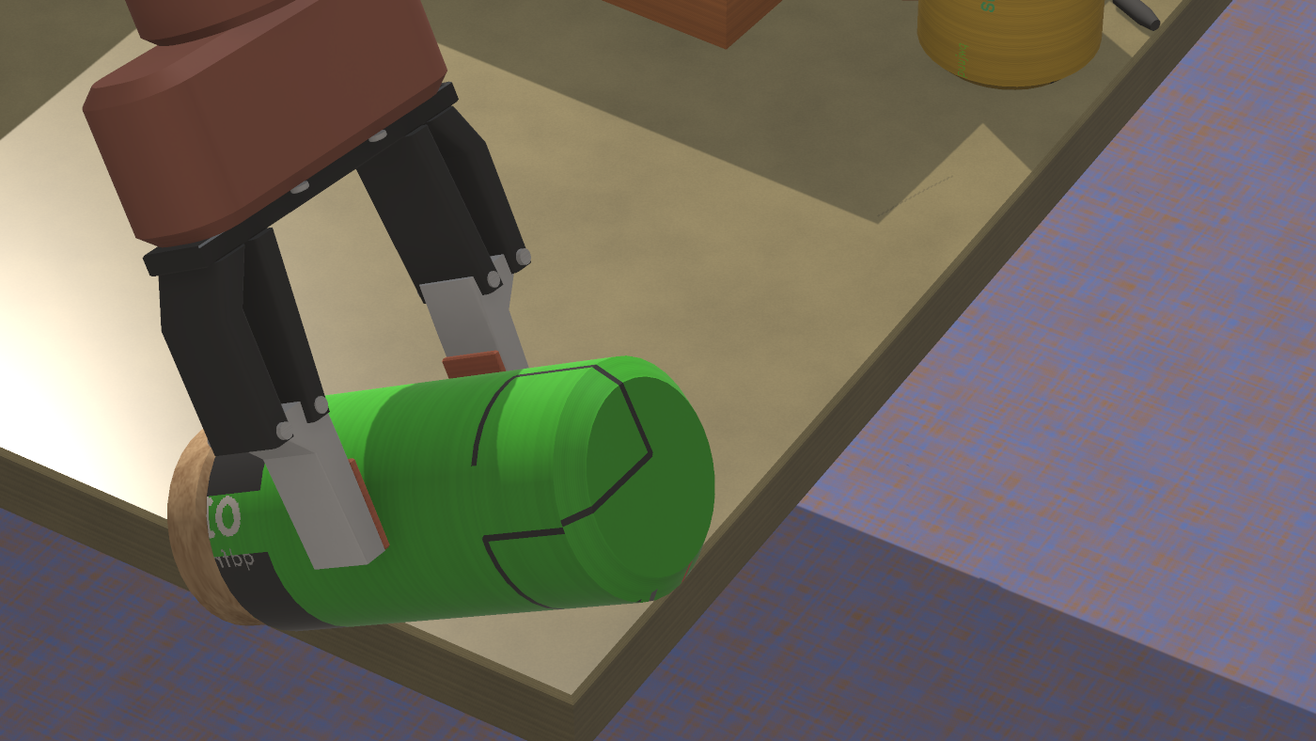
**Question:** From where this photo was taken, how far away is the jar located at column 467, row 502? I need it in centimeters.
**Answer:** 103 cm.

**Question:** How do the spot at pixel column 563, row 117 and the spot at pixel column 632, row 371 compare, which is closer to the camera?
**Answer:** The spot at pixel column 632, row 371.

**Question:** Which is the more distant of the spot at pixel column 379, row 538 and the spot at pixel column 1200, row 721?
**Answer:** The spot at pixel column 1200, row 721.

**Question:** Is the spot at pixel column 206, row 452 nearer the camera than the spot at pixel column 971, row 25 is?
**Answer:** Yep.

**Question:** Camera distance of the spot at pixel column 843, row 691? I need it in centimeters.
**Answer:** 231 cm.

